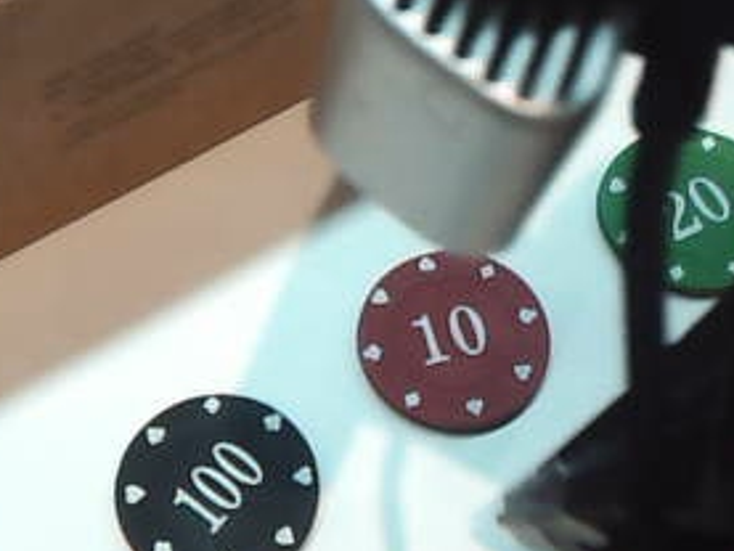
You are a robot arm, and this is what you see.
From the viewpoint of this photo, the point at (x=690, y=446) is 0.16m away.
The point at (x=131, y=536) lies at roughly 0.22m from the camera.
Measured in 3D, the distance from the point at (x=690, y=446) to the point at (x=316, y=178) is 0.12m.
